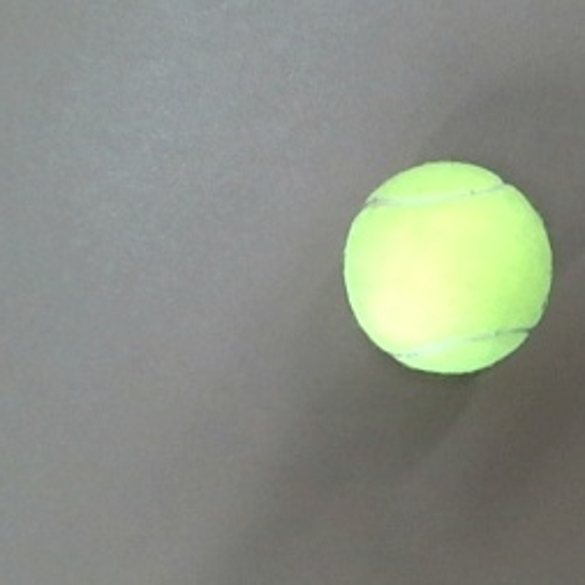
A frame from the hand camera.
Q: To grasp the tennis ball, what opening width is needed? (in mm)
A: 64 millimetres
